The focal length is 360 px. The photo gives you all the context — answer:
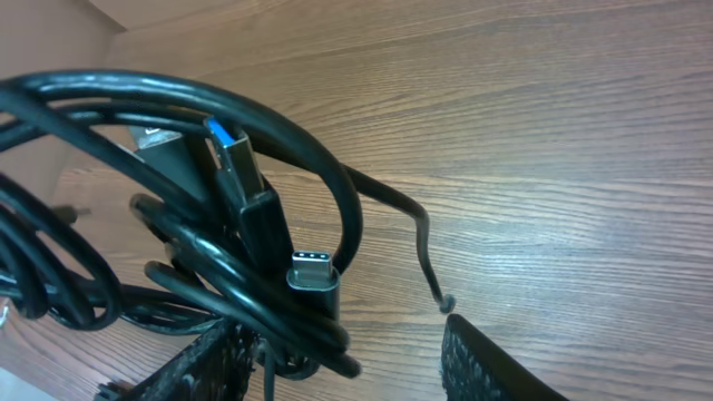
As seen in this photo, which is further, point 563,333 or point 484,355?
point 563,333

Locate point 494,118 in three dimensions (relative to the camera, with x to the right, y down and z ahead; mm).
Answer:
(174, -99, 445)

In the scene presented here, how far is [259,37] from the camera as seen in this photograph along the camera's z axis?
68.7 cm

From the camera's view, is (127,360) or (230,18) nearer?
(127,360)

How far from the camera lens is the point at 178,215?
96mm

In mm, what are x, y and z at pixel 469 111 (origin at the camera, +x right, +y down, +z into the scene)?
(149, -111, 461)

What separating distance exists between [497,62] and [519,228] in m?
0.22

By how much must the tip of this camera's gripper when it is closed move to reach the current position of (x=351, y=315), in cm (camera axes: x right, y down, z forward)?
(-0.2, 11.0, 35.2)

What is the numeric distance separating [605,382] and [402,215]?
258 mm

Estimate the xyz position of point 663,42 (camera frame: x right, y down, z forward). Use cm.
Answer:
(33.8, -17.0, 39.1)

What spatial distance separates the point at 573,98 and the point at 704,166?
0.451 feet

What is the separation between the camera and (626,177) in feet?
1.21

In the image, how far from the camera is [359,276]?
18.01 inches

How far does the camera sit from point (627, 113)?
385mm

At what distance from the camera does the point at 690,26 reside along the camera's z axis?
38.5 centimetres

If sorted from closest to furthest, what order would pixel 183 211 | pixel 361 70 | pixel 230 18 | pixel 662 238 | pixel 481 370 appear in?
pixel 481 370
pixel 183 211
pixel 662 238
pixel 361 70
pixel 230 18

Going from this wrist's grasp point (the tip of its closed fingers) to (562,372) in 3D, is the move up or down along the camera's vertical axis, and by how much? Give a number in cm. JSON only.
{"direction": "down", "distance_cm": 13.2}

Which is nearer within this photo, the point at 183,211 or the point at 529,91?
the point at 183,211

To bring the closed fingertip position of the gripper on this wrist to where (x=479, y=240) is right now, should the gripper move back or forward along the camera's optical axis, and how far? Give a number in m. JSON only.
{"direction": "forward", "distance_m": 0.316}

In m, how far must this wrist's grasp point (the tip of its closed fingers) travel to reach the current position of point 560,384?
0.35

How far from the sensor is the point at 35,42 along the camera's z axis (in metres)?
0.82

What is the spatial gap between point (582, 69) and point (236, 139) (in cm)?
46.5

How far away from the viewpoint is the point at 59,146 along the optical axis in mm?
850

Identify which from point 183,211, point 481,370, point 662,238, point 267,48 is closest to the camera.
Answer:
point 481,370

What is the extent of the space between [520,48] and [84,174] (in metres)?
0.90

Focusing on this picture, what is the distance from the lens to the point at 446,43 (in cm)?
50.6

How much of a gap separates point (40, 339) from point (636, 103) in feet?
3.41
